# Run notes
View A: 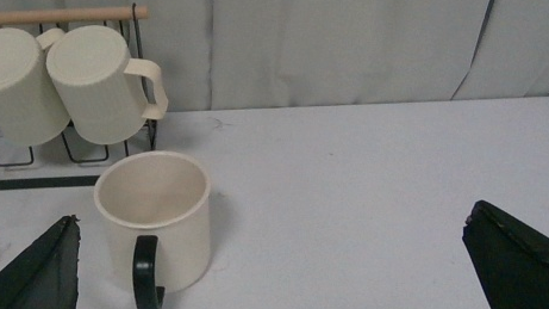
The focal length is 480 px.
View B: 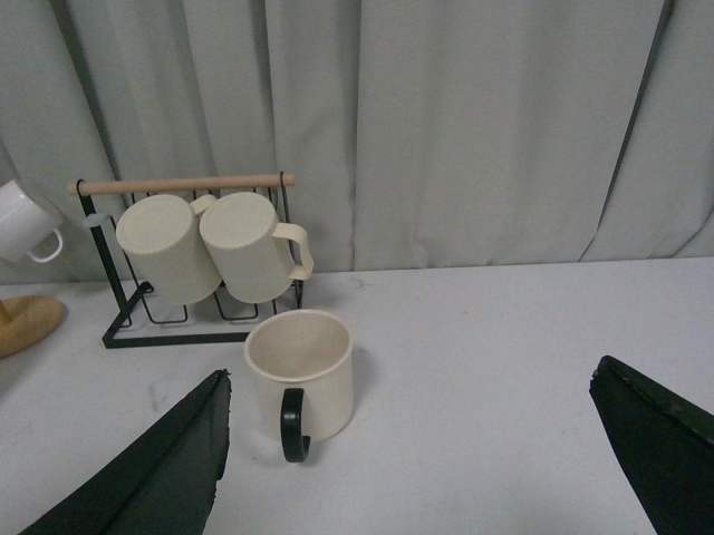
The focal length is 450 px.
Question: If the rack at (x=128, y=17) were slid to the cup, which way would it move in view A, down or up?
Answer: Down.

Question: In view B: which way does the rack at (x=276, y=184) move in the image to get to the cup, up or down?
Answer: Down.

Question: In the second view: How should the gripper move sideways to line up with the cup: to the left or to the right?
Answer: Left.

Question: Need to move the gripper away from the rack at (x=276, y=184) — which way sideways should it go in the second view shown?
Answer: Right.

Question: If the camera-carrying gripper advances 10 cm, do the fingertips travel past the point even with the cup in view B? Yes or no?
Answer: No.

